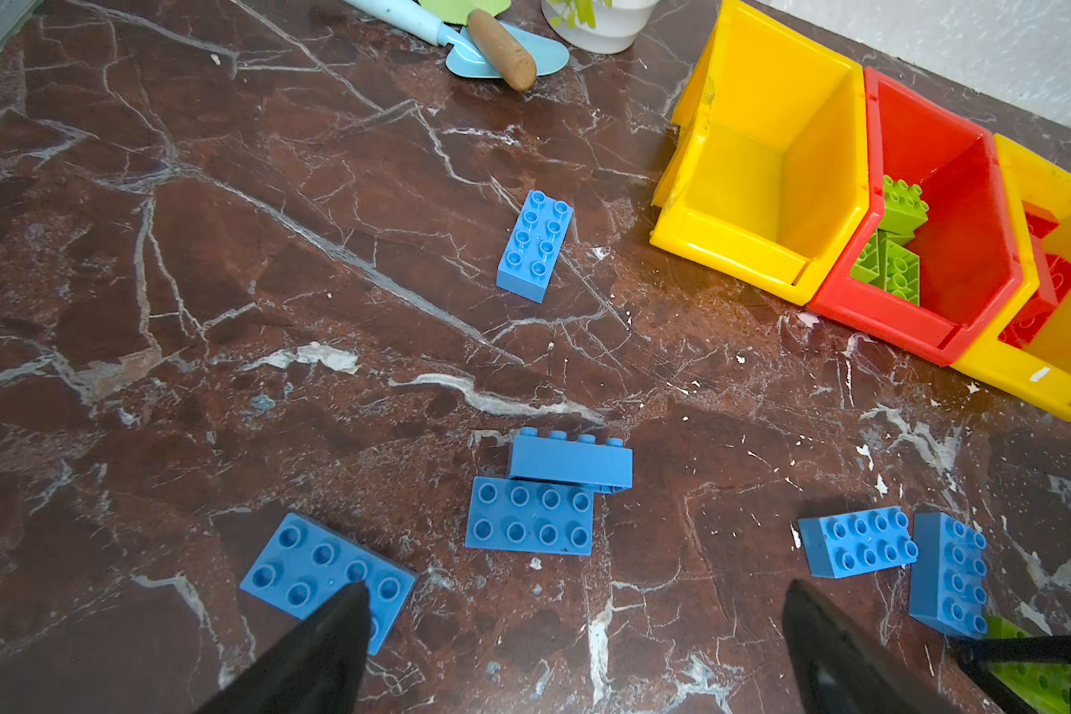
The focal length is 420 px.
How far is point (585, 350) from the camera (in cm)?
27.2
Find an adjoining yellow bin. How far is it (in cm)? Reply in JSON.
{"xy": [765, 187], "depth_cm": 35.8}
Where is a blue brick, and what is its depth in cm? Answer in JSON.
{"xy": [525, 515], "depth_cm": 21.2}
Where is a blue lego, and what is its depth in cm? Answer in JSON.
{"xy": [546, 215], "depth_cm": 27.5}
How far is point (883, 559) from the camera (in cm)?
25.0
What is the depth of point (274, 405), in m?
0.219
